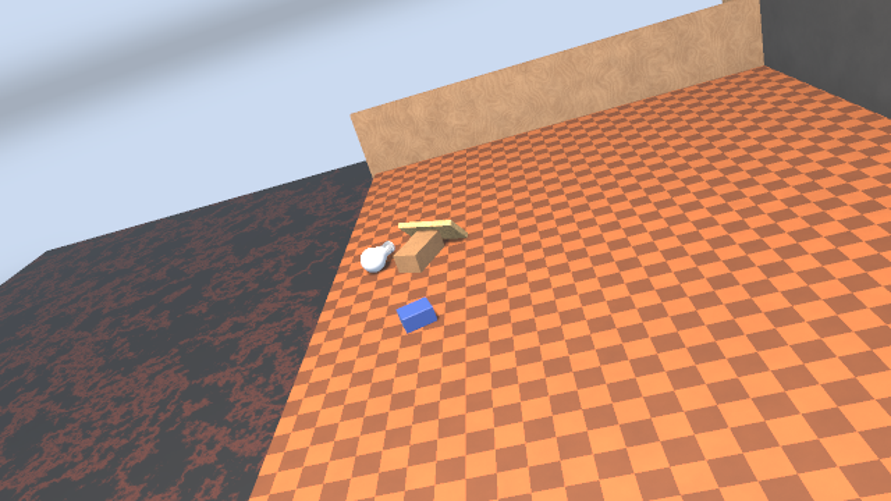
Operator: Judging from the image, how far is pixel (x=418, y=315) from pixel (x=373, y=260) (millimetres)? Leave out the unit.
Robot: 260
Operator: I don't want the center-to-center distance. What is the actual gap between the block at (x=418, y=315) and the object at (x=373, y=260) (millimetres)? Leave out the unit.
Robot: 215
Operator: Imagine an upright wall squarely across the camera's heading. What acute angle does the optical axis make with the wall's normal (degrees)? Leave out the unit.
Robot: 25
